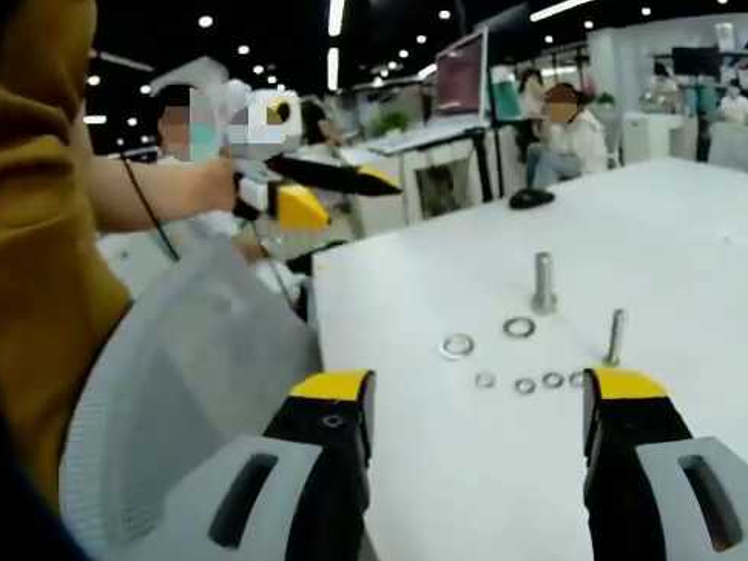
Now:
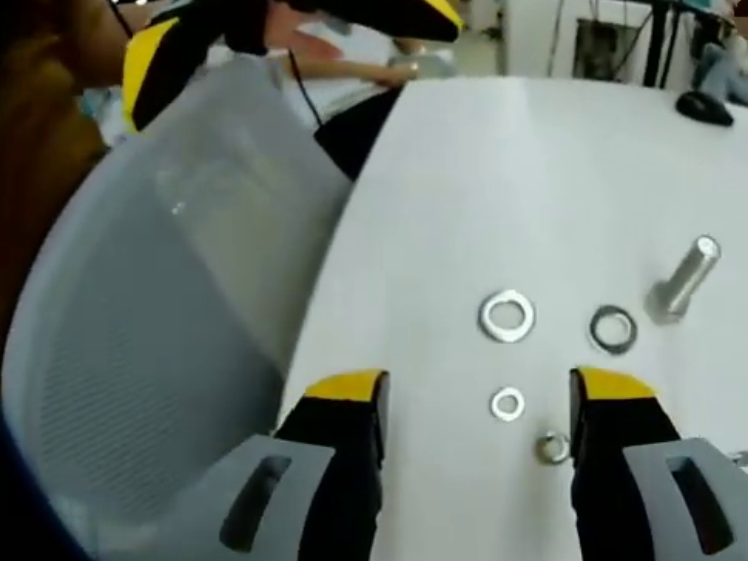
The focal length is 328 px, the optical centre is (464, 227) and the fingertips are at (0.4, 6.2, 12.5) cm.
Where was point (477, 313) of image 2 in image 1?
[437, 352]
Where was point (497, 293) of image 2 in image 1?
[443, 338]
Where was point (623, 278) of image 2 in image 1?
[512, 304]
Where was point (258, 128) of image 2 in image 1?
[242, 285]
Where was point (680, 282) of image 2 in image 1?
[542, 288]
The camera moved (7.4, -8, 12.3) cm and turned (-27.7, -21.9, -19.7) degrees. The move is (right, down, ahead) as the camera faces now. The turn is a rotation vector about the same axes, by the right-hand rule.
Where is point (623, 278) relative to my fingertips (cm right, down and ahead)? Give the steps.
Match in image 1: (512, 304)
Lens distortion: large, but it mostly cancels out here
With the camera's turn undone = (512, 304) rotated by (27.7, 21.9, 19.7) degrees = (649, 181)
Parallax in y = 181 - 278 = -97 px
Pixels from centre = 181 - 227 = -46 px
Depth = (focal length · move down - pixels from centre · move ahead) / parallax = (328 · (-8) - (-46) · 12.3) / (-97) = (-2624 - (-565.8)) / (-97) = -2058.2 / (-97) = 21.2 cm
Right of the camera ≈ 11.4 cm
Down from the camera ≈ 3.6 cm
Offset = (right, down, depth) - fingertips = (11.4, 3.6, 21.2) - (0.4, 6.2, 12.5) = (11.0, -2.6, 8.7) cm
Between the fingers? no
